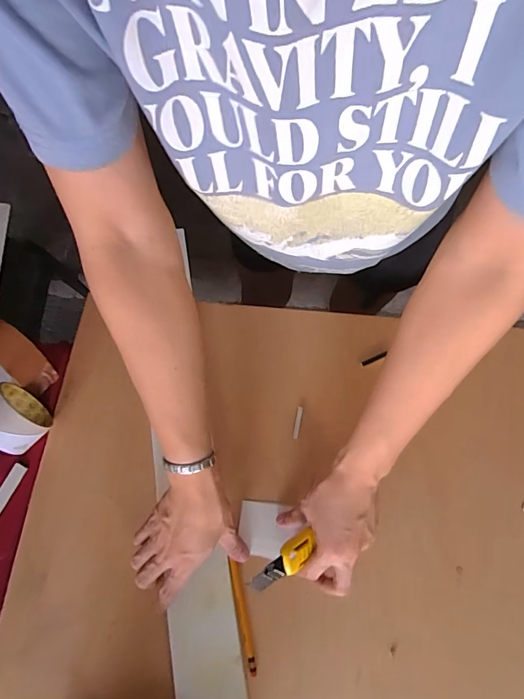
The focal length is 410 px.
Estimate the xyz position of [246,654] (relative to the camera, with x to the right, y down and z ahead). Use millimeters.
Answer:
(-17, 343, 438)

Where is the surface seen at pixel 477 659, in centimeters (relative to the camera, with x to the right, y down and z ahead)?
(23.6, 34.0, 42.5)

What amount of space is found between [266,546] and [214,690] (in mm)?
156

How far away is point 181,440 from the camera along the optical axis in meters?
0.387

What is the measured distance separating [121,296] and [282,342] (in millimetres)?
287

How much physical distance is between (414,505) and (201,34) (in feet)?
1.658

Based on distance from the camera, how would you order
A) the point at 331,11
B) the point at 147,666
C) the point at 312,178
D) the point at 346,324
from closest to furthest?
the point at 331,11 → the point at 312,178 → the point at 147,666 → the point at 346,324

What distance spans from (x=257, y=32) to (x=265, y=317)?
0.409 m

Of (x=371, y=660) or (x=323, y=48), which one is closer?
(x=323, y=48)

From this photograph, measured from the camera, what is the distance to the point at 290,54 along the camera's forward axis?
0.710ft

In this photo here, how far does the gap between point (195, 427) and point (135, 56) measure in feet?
0.922

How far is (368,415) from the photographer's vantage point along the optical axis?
1.289 feet

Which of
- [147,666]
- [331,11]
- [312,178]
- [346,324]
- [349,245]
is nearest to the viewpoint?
[331,11]

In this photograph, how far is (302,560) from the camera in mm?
424

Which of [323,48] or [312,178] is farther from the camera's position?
[312,178]

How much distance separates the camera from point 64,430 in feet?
1.767

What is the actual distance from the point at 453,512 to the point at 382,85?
0.461 m

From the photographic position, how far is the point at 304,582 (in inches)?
18.64

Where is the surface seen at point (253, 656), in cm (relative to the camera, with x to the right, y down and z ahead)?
(-0.9, 34.5, 43.9)

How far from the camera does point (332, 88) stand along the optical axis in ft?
0.786

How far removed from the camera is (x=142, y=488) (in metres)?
0.518

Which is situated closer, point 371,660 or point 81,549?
point 371,660

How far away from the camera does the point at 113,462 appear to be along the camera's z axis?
530 mm
